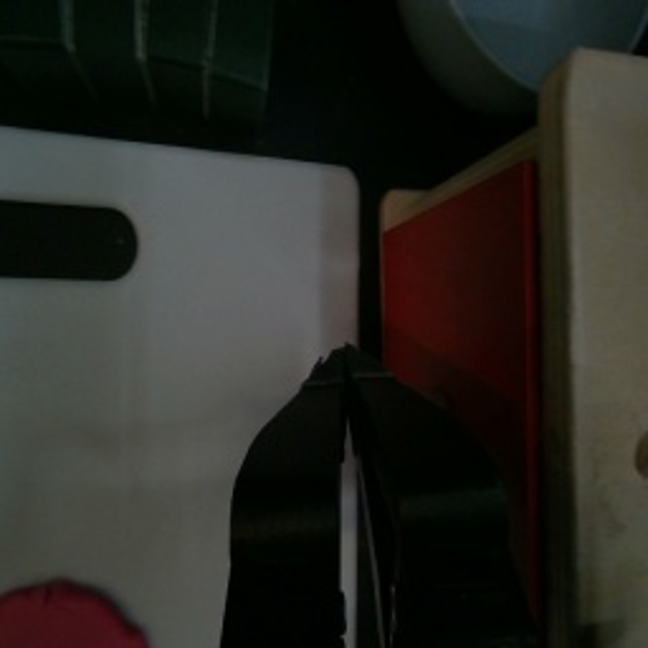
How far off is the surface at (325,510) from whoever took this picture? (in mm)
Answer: 70
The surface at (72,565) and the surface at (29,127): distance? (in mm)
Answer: 131
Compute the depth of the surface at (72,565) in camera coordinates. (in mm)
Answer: 155
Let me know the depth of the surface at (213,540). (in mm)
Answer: 170
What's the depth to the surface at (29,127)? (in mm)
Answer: 156
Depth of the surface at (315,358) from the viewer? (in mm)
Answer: 184
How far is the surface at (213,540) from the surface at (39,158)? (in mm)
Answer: 137
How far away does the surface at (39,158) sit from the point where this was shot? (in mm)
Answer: 155
